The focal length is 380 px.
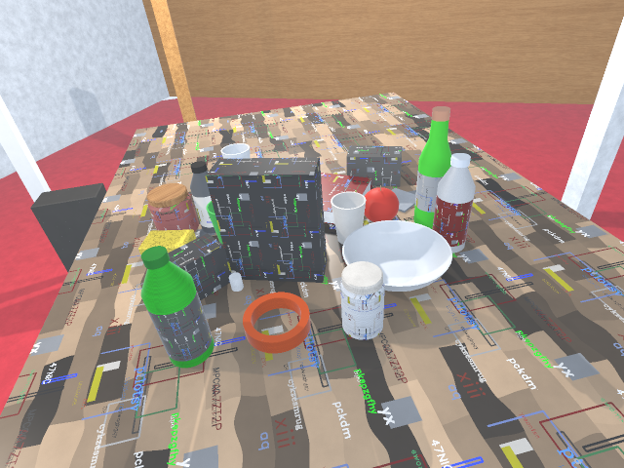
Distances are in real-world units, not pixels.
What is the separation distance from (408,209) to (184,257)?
1.556ft

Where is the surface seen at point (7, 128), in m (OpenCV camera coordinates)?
(-1.242, -0.431, 1.568)

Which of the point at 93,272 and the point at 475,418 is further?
the point at 93,272

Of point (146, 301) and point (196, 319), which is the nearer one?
point (146, 301)

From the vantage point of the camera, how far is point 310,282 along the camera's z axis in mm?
669

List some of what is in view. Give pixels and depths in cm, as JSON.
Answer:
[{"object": "box", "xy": [270, 216], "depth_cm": 60.0}, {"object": "bottle", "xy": [432, 167], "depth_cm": 69.6}, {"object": "bowl", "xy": [400, 253], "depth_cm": 70.9}]

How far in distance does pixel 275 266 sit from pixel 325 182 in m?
0.313

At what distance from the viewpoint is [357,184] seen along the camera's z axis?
0.882 metres

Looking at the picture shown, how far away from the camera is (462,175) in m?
0.630

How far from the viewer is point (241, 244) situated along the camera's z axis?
0.642m

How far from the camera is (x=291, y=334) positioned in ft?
1.796

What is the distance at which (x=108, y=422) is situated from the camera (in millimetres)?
486

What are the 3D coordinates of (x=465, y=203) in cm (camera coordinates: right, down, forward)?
(25.8, -5.2, 64.5)

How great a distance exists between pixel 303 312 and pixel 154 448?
0.253 m

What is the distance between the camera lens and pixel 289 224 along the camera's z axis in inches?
23.78

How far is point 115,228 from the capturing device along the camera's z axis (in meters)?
0.867

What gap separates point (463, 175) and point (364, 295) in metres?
0.280

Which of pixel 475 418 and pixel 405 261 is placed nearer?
pixel 475 418
